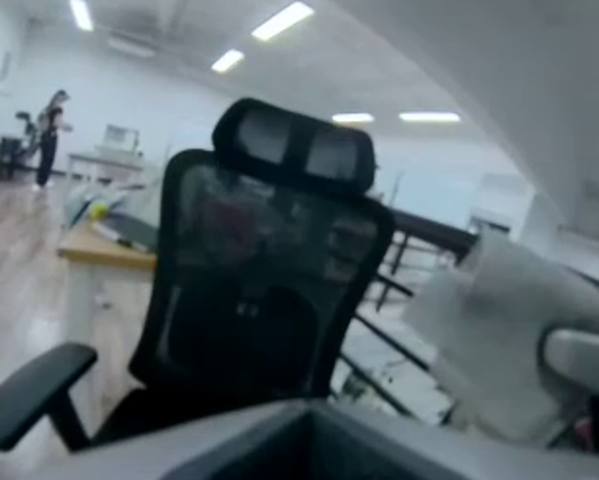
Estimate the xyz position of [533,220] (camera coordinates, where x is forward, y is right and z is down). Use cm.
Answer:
(446.4, 420.3, -40.8)

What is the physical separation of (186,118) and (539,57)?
5.619m

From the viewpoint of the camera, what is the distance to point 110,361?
1.161m

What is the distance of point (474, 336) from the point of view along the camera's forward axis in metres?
0.147

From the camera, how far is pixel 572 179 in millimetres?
3219

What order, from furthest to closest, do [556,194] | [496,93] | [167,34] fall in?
[167,34] > [556,194] > [496,93]

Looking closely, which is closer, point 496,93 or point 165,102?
point 496,93

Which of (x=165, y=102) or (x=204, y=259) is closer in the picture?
(x=204, y=259)

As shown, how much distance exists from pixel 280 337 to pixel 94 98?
6193 millimetres

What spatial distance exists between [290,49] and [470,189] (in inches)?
156.67

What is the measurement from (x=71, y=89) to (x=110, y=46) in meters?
1.081

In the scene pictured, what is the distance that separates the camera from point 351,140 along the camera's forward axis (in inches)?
24.63

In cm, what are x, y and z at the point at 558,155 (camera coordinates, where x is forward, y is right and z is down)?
(279.7, 310.3, -106.2)

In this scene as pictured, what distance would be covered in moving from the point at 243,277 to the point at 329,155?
1.056 feet

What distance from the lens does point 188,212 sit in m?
0.600

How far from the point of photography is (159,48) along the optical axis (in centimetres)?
480.3

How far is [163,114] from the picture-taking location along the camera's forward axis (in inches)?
206.41

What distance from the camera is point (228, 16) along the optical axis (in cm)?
375.6

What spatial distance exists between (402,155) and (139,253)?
601.8cm

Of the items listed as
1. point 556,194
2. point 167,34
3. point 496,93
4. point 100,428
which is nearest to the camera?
point 100,428

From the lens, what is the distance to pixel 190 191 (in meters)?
0.604

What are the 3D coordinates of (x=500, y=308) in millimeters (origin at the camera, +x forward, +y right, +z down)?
(139, 110, 36)

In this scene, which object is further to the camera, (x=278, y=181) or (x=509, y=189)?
(x=509, y=189)
